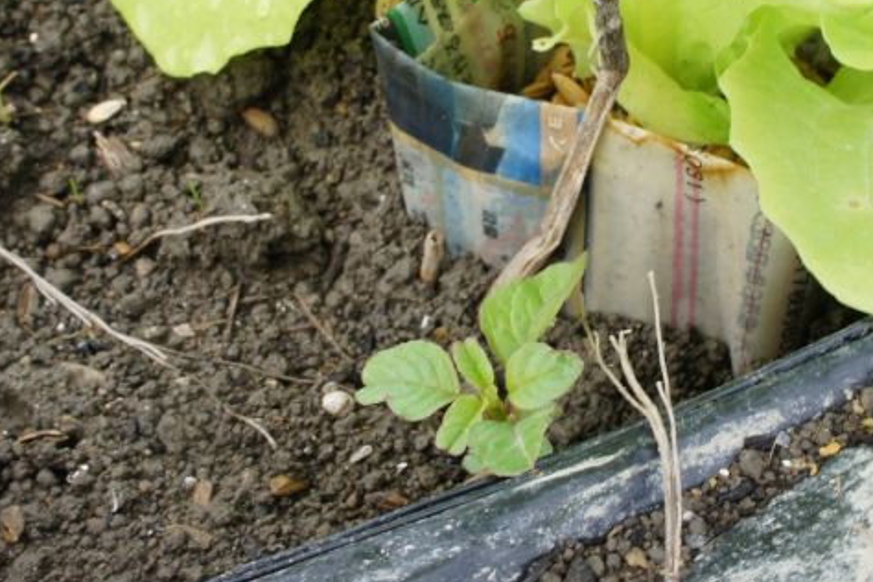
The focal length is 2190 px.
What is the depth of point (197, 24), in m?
0.314
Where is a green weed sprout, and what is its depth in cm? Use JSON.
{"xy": [477, 385], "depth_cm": 27.5}
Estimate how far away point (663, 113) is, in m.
0.299
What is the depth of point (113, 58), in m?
0.347
